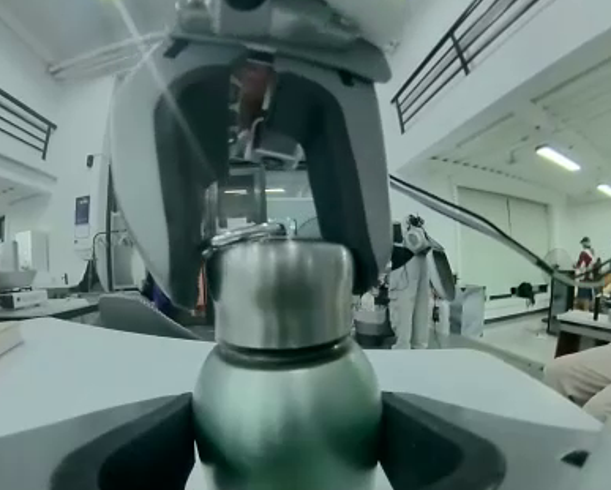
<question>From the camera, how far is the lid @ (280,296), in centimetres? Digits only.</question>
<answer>6.6</answer>
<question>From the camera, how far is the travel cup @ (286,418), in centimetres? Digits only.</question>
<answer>5.7</answer>
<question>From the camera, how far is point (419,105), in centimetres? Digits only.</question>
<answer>309.1</answer>
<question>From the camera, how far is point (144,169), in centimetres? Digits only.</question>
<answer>7.0</answer>
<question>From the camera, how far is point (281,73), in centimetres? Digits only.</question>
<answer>9.2</answer>
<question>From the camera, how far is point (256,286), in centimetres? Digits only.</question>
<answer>6.6</answer>
